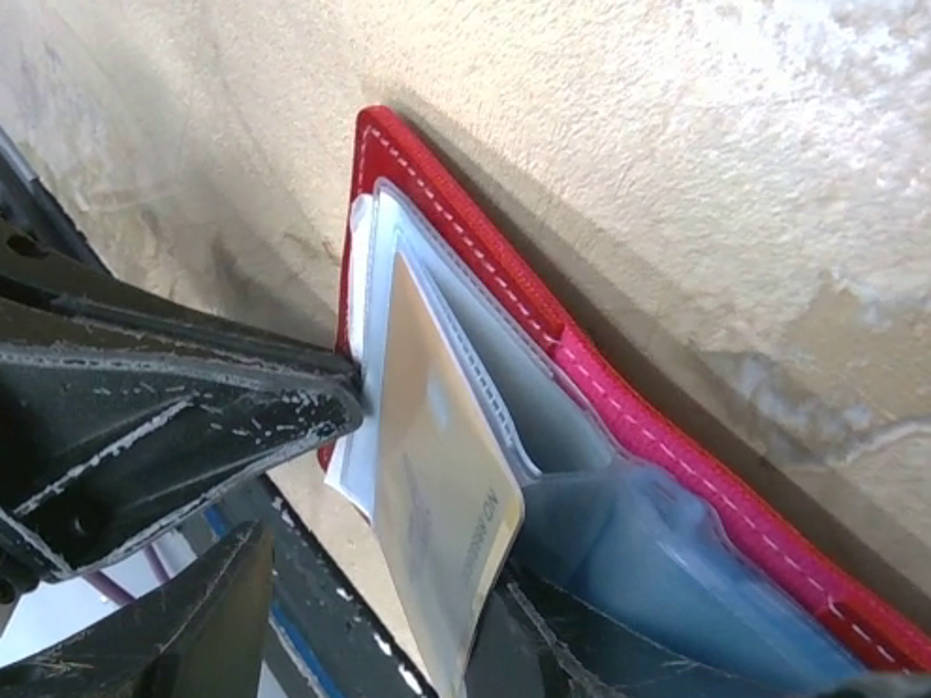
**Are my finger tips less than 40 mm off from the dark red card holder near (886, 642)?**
no

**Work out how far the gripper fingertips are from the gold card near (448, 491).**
3.0 cm in a straight line.

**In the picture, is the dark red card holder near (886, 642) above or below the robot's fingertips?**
In the picture, the dark red card holder near (886, 642) is below the robot's fingertips.

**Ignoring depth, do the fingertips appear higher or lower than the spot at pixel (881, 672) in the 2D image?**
The fingertips are higher in the 2D image.

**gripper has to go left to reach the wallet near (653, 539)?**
no

